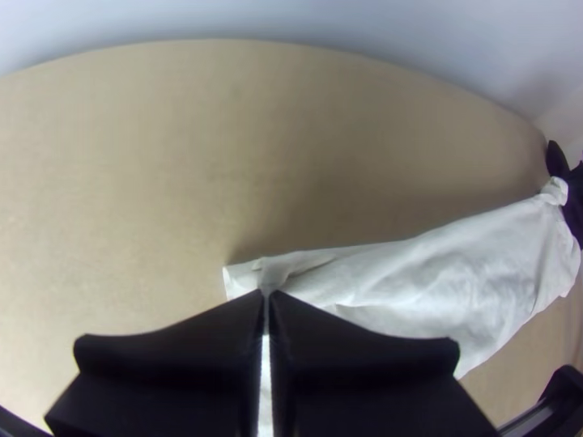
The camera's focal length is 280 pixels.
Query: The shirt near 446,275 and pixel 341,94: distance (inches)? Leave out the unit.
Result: 7.0
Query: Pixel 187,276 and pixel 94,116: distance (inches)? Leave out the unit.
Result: 5.3
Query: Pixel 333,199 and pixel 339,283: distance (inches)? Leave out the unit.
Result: 2.4
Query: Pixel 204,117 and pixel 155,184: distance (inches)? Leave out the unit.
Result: 2.4
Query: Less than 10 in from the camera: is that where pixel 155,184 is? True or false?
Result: true
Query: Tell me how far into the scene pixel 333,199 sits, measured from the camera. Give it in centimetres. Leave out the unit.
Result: 19.6
